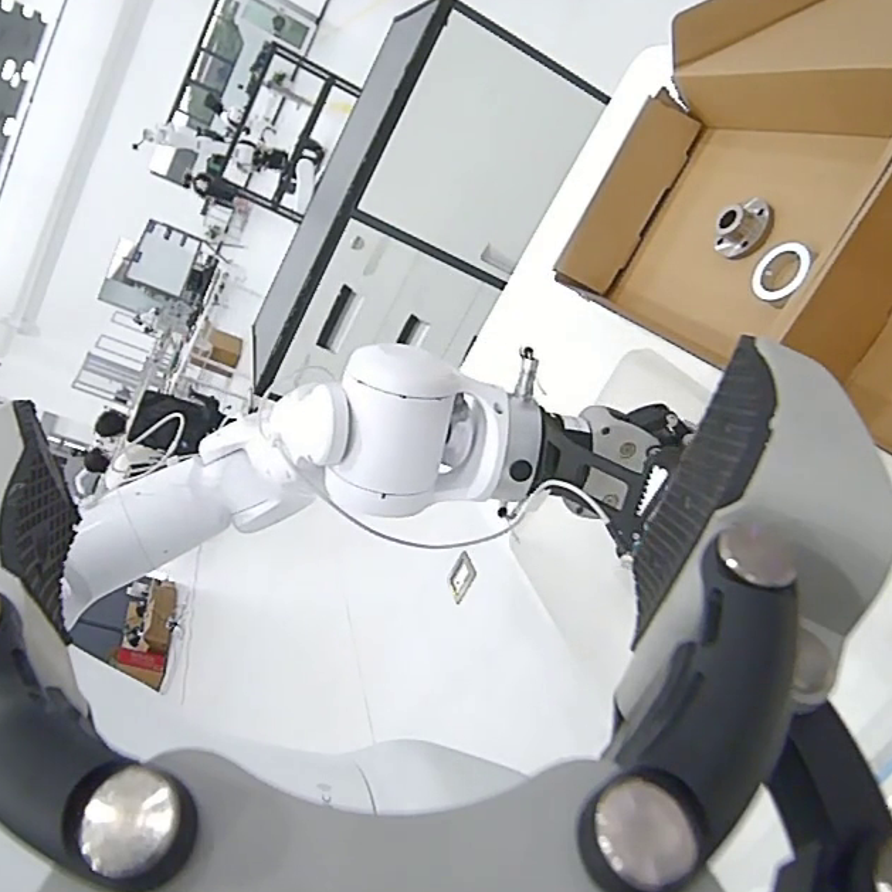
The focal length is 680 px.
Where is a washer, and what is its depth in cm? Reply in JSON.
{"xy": [786, 250], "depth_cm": 52.5}
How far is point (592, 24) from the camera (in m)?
2.821
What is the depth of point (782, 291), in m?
0.512
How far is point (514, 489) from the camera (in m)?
0.439
